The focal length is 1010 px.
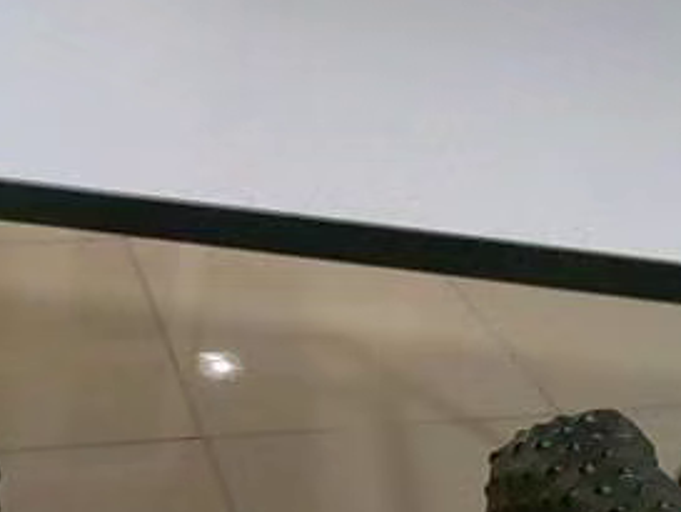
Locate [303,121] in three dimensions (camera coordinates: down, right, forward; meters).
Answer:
(-0.053, -0.016, 0.416)

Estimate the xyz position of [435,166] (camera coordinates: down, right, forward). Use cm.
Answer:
(-3.3, 3.4, 40.1)

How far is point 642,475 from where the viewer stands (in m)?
0.095

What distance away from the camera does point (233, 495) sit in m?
1.200

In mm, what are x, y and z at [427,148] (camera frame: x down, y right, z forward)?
(-41, 33, 414)

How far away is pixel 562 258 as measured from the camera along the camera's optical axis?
1.189 feet

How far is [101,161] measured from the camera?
13.96 inches

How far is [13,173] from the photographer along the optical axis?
33.6 centimetres

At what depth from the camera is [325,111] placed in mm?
430

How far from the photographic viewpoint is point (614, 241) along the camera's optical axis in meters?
0.372

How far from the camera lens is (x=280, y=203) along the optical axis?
35.1 centimetres

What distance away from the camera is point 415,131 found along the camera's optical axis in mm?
428
